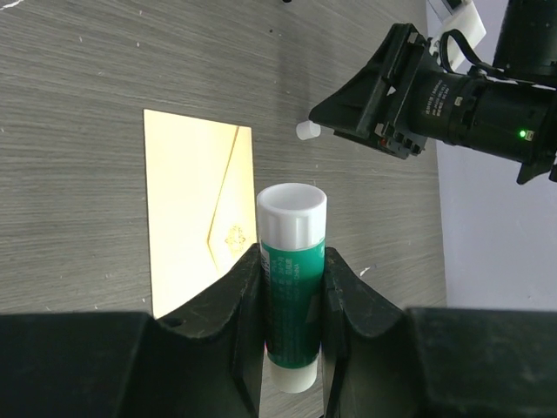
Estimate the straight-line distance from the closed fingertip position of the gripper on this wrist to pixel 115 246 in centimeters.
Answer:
18.0

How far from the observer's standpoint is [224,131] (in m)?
0.355

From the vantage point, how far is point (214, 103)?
0.351 meters

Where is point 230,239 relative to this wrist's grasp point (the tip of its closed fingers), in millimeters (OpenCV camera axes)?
(-49, 9, 201)

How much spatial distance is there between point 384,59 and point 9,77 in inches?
10.84

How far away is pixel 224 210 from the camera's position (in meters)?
0.349

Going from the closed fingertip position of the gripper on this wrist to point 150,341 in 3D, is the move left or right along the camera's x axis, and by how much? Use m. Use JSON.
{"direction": "left", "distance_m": 0.019}

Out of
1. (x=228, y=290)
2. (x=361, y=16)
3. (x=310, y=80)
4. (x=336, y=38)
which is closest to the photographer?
(x=228, y=290)

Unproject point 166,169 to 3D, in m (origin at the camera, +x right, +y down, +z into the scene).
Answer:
(-0.091, -0.032, 0.311)

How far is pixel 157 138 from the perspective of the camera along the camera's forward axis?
30.8 cm

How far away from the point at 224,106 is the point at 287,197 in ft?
0.905

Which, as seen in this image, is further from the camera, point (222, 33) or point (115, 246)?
point (222, 33)

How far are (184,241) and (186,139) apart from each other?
0.087 meters

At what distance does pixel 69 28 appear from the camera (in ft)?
0.878

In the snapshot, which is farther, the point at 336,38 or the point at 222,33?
the point at 336,38

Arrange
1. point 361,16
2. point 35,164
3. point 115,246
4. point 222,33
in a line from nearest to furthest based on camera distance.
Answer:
point 35,164 → point 115,246 → point 222,33 → point 361,16

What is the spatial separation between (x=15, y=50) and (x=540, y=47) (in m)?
0.339

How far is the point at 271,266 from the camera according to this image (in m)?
0.108

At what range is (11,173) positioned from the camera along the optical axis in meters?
0.239

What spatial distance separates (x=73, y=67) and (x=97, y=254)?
13.2cm

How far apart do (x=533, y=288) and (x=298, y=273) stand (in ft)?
2.274

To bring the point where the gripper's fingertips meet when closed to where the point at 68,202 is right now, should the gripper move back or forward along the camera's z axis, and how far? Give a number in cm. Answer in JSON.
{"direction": "forward", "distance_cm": 11.0}

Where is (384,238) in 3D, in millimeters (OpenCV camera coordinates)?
(158, 43, 552)

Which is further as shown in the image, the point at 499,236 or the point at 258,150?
the point at 499,236

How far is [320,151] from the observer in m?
0.458

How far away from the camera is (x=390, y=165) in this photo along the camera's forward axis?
57.9 centimetres

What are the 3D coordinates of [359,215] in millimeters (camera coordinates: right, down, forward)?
(111, 9, 508)
